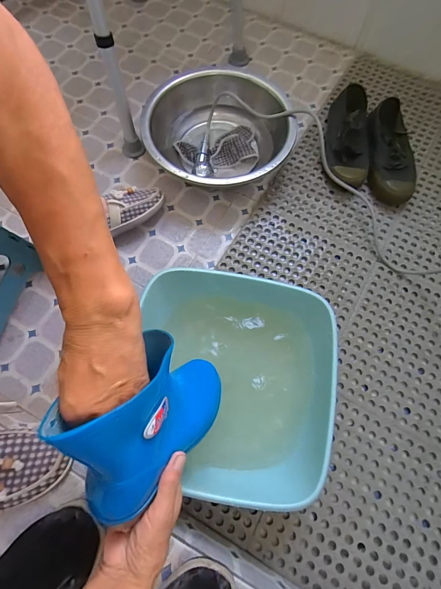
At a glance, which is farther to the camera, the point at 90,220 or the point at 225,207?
the point at 225,207

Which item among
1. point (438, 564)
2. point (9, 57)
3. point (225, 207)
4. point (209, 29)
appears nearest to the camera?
point (9, 57)

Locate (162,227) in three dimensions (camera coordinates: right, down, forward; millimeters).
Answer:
(-130, -149, 686)

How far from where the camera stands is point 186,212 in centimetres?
70.4

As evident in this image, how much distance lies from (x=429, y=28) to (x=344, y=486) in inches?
45.95

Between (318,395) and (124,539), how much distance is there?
1.057 feet

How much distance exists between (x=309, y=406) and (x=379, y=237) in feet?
1.38

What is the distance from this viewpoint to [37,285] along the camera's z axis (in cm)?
63.9

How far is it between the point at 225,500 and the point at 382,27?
121.4cm

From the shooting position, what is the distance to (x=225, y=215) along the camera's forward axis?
698 millimetres

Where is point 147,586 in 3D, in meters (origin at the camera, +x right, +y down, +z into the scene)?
(-0.071, 0.281, 0.297)

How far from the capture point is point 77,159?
0.24 m

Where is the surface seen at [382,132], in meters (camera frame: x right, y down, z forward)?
(0.386, -0.387, 0.737)

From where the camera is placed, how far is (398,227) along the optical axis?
695 mm

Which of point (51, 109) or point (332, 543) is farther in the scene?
point (332, 543)

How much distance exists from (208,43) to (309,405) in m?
1.02

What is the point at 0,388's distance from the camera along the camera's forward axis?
1.878 ft

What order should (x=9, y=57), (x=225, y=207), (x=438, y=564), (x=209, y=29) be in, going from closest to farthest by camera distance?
1. (x=9, y=57)
2. (x=438, y=564)
3. (x=225, y=207)
4. (x=209, y=29)

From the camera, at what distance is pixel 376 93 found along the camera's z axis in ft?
2.75

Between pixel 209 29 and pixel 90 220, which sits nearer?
pixel 90 220

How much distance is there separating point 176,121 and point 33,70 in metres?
0.60

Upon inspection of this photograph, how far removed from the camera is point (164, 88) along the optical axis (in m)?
0.70

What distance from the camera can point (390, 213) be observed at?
2.328 feet
